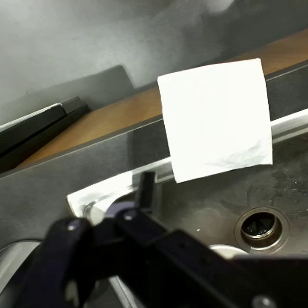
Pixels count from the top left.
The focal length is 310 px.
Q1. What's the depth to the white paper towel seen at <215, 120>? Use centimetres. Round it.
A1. That's 43cm.

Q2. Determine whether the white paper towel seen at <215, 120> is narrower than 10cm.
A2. No.

